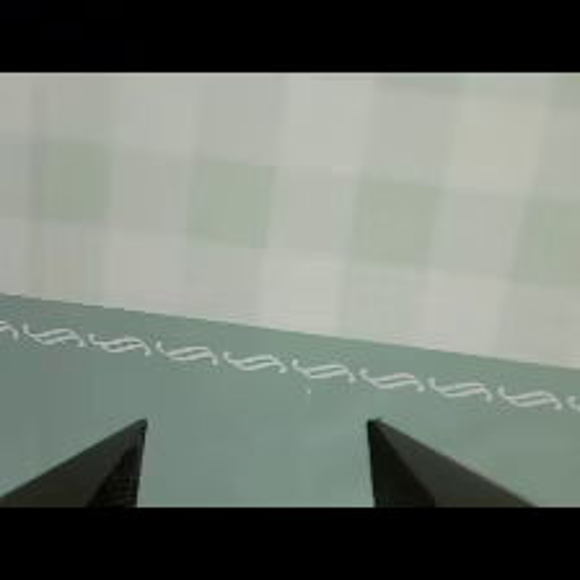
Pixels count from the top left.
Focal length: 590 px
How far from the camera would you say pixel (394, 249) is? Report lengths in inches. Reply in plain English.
About 11.5 inches.

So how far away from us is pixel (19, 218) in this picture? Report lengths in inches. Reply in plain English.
That's 11.8 inches.

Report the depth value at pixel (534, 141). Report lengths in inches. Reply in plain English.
The camera is 10.8 inches from pixel (534, 141).

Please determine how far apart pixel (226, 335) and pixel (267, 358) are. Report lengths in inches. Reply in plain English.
About 1.0 inches, straight-line.

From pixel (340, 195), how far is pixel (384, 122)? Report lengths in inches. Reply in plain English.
Roughly 1.5 inches.

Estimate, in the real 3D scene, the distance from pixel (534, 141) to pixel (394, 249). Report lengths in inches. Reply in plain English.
It comes to 3.1 inches.

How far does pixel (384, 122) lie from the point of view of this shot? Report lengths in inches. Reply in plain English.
The camera is 10.9 inches from pixel (384, 122).

